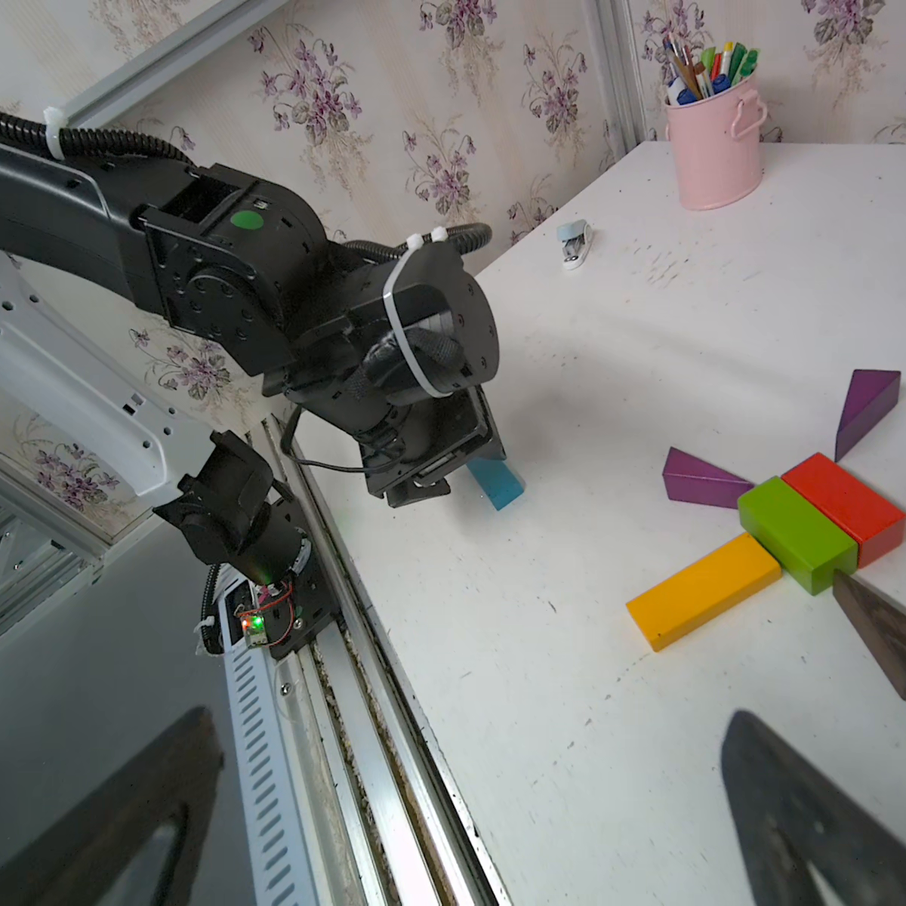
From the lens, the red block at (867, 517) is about 0.29 m away.
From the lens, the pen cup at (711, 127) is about 0.56 m away.
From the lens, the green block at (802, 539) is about 0.30 m away.
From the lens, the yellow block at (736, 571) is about 0.32 m away.
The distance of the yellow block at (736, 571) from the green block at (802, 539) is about 0.04 m.
